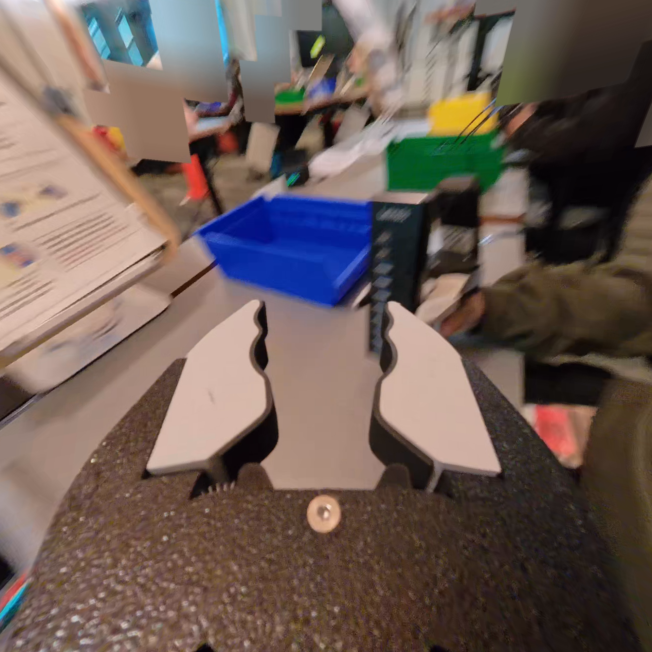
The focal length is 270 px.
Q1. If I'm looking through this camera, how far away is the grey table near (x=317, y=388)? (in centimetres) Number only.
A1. 35.0

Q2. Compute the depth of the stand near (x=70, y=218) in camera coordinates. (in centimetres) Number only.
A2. 37.2

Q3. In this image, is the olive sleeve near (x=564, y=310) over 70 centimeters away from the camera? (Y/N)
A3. N

